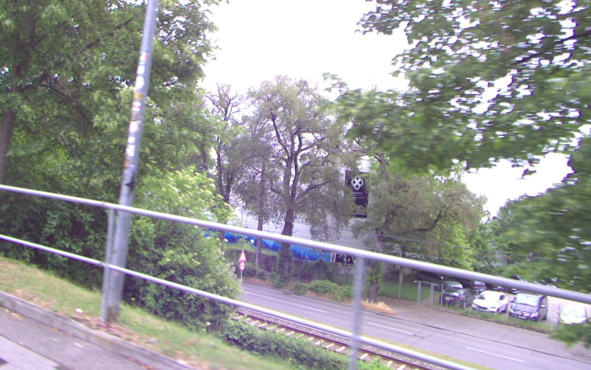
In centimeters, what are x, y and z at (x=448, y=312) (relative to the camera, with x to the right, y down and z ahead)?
(1145, 921, 3594)

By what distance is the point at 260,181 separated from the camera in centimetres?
3844

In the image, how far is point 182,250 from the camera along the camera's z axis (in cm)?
1030

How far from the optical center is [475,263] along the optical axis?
46.3 m

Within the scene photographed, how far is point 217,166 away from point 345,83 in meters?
48.6

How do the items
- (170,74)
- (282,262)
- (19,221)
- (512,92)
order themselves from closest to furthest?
(512,92)
(170,74)
(19,221)
(282,262)

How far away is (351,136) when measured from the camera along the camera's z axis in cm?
470

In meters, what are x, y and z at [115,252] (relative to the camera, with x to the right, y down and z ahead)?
(-3.60, 1.29, 8.96)

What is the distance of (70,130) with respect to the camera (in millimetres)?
6286

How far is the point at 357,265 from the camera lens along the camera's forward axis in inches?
1744

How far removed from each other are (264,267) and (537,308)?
23747mm

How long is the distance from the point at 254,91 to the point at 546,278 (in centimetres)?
3316

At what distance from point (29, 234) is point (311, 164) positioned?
28.5 m

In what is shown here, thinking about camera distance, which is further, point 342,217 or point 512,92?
point 342,217

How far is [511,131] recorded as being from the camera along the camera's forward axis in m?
4.28

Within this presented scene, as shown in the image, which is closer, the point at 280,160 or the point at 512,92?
the point at 512,92

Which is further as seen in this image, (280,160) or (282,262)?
(282,262)

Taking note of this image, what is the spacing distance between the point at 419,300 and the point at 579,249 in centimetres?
3588

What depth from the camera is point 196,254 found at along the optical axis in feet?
37.3

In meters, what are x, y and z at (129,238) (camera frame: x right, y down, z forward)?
(-1.33, 0.41, 3.59)

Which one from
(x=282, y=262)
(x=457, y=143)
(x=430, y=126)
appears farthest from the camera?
(x=282, y=262)

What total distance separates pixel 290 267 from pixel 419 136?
35929 millimetres

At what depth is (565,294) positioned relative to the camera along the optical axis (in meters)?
4.69
